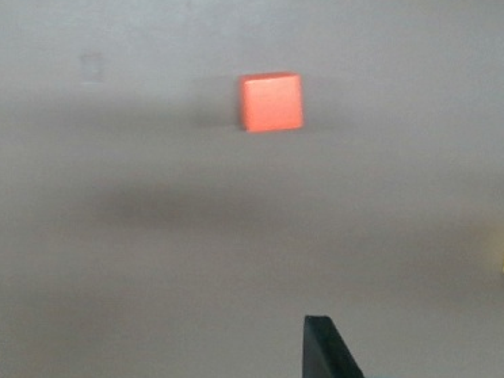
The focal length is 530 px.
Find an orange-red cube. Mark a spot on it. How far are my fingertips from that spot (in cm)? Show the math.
Where the fingertips would meet: at (150, 327), depth ≈ 16.4 cm
Orange-red cube: at (270, 96), depth ≈ 49.1 cm
Ahead = object depth − fingertip depth = 49.1 − 16.4 = 32.7 cm
Right of the fingertips ≈ 9.2 cm
Down from the fingertips ≈ -9.2 cm
Distance = √(ahead² + right² + down²) = √(32.7² + 9.2² + (-9.2)²) = 35.2 cm
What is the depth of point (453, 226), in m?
0.562
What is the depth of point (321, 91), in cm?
53.6
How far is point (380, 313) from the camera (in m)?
0.577
